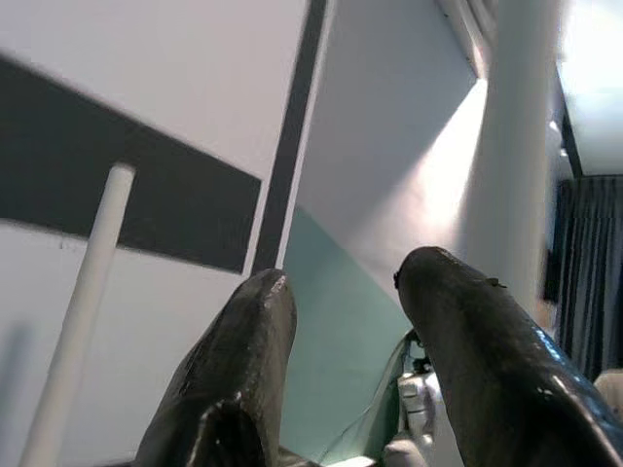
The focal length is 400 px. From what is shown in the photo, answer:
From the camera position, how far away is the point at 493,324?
0.065 meters

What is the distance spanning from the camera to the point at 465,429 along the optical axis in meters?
0.064

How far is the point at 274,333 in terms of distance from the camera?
0.071 metres

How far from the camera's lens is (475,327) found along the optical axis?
6.8cm

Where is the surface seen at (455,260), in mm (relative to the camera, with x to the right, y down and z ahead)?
(30, 6, 86)

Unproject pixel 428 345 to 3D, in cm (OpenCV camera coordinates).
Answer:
(2.4, 2.4, 8.3)

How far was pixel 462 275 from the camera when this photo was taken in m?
0.078

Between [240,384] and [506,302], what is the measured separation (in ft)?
0.152

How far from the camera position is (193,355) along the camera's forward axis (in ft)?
0.225

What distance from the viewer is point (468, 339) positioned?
0.225 feet

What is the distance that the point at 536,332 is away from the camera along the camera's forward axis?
0.200ft

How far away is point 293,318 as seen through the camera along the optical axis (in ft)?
0.306

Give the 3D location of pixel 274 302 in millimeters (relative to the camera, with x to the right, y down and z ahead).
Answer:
(-8, 13, 77)
